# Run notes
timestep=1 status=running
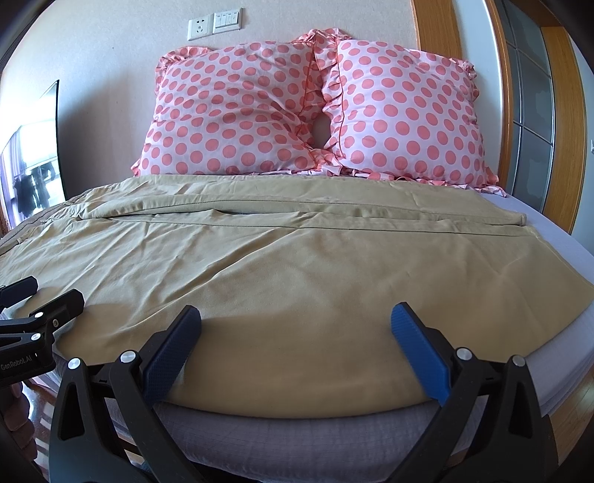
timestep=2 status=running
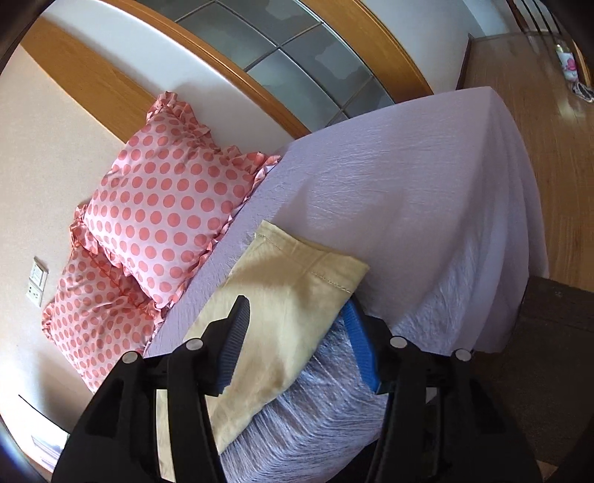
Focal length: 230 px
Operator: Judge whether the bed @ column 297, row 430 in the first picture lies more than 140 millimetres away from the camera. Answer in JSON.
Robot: {"answer": false}
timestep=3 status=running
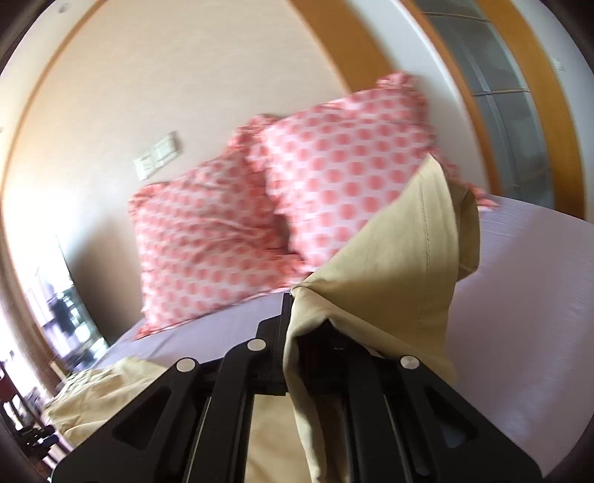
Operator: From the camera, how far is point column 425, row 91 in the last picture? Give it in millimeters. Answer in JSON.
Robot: {"answer_mm": 476}
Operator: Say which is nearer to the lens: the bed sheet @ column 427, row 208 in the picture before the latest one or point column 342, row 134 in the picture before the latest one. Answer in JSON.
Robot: {"answer": "bed sheet @ column 427, row 208 in the picture before the latest one"}
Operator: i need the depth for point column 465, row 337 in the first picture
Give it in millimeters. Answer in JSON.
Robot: {"answer_mm": 93}
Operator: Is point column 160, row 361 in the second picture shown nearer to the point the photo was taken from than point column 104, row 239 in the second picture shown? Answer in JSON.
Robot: {"answer": true}
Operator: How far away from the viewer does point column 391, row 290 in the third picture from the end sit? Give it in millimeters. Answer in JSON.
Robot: {"answer_mm": 132}
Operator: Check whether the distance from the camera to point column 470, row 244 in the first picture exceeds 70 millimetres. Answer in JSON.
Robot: {"answer": true}
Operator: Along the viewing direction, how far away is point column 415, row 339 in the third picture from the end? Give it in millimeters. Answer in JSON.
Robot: {"answer_mm": 80}
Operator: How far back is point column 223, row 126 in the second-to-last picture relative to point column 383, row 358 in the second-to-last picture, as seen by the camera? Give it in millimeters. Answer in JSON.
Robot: {"answer_mm": 535}
